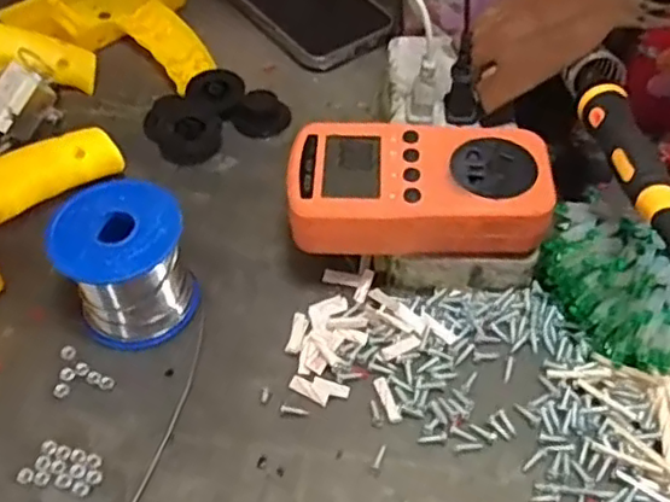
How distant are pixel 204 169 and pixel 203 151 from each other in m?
0.012

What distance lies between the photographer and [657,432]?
337 mm

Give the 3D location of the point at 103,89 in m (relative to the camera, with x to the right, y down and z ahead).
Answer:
(-0.162, -0.113, 0.505)

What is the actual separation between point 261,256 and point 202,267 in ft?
0.109

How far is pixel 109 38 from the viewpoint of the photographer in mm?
525

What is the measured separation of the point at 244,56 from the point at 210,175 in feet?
0.385

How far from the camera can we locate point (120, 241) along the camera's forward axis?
342 millimetres

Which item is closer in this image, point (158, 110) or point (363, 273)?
point (363, 273)

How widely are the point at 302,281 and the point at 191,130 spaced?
131 millimetres

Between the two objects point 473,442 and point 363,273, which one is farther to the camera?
point 363,273

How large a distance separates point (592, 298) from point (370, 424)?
4.85 inches

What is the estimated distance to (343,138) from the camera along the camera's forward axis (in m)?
0.379

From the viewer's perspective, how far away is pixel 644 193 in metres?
0.317

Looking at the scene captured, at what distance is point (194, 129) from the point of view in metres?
0.455

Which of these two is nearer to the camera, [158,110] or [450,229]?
[450,229]

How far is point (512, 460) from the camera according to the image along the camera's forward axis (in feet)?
1.105

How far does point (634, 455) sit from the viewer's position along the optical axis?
333mm

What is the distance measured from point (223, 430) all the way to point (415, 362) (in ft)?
0.327

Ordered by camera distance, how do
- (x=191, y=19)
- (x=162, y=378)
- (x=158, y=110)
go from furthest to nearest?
(x=191, y=19)
(x=158, y=110)
(x=162, y=378)

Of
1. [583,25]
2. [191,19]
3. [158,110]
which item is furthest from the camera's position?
[191,19]

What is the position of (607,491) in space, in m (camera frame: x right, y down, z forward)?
(0.120, 0.106, 0.325)

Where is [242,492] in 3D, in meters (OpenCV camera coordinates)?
(-0.042, 0.109, 0.327)

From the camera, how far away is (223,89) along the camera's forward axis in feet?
1.563
